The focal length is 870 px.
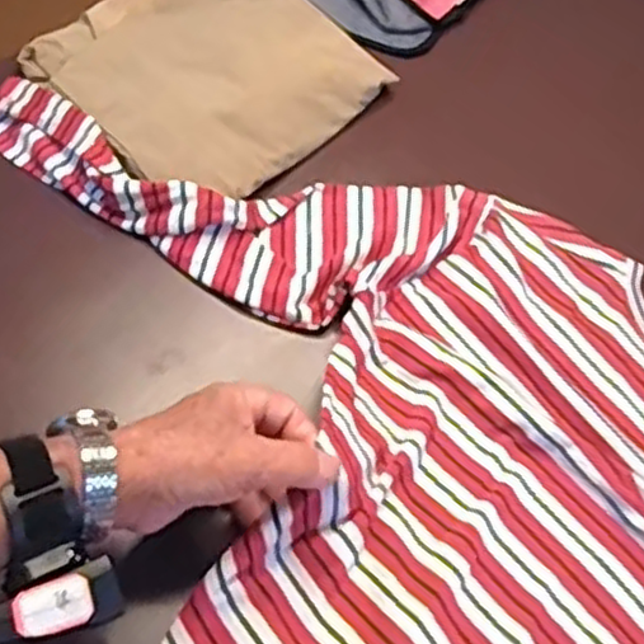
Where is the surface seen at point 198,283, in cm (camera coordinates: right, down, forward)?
(-9.6, -3.0, 67.0)

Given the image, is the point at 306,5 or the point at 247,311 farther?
the point at 306,5

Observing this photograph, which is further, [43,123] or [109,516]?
[43,123]

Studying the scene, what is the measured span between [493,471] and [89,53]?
475mm

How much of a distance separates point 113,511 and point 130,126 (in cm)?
34.7

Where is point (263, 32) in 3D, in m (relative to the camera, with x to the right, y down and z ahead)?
(-0.053, -0.263, 0.765)

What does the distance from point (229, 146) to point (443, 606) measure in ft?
1.24

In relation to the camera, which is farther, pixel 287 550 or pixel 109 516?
pixel 287 550

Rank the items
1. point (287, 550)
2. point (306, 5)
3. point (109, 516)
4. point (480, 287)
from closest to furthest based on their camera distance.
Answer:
point (109, 516)
point (287, 550)
point (480, 287)
point (306, 5)

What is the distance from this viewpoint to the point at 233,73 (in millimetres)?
747

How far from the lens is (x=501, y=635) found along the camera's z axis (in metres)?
0.56

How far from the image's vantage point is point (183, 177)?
0.68 m

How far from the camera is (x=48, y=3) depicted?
4.461 feet

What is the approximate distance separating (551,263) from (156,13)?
16.56 inches

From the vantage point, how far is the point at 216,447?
489 mm

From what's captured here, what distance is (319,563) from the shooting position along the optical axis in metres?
0.57

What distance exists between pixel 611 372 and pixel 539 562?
0.16m

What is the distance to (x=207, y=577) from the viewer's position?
0.53 m

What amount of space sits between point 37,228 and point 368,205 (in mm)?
326

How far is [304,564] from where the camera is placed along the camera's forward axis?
565 mm

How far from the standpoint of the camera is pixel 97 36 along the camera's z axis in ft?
2.50

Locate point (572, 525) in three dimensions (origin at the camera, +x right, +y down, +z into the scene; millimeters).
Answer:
(163, 131, 600)

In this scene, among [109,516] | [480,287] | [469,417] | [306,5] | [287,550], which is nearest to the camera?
[109,516]
